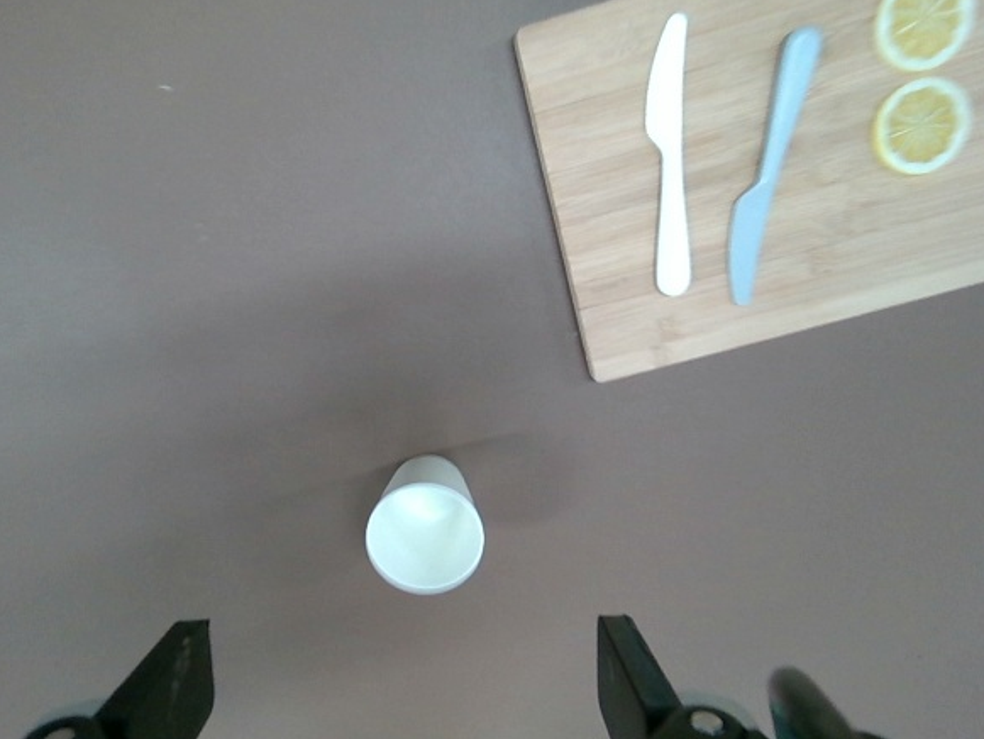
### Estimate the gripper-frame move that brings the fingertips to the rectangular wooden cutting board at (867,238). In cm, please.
right 30.0 centimetres; up 12.9 centimetres; forward 29.3 centimetres

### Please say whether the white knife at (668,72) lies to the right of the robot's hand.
yes

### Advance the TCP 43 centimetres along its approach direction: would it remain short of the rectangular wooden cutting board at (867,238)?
no

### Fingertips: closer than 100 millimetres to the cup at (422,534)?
no

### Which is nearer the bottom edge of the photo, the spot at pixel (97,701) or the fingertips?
the spot at pixel (97,701)

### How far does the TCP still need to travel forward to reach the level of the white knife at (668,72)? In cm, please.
~27.8 centimetres

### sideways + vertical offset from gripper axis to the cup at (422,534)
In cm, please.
left 0.5 centimetres; down 8.4 centimetres

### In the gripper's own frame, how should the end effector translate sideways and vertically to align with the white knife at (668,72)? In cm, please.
right 15.4 centimetres; up 23.1 centimetres

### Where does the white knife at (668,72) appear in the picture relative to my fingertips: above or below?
above

